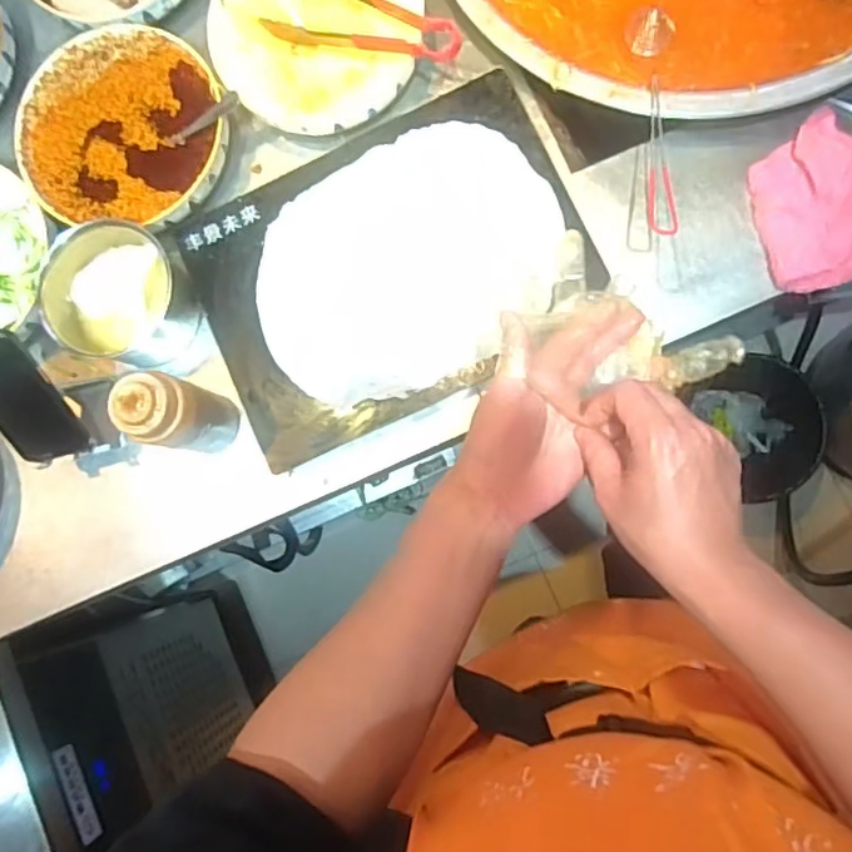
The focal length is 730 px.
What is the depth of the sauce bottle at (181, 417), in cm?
70.7
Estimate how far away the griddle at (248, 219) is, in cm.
76.7
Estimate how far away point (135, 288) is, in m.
0.720
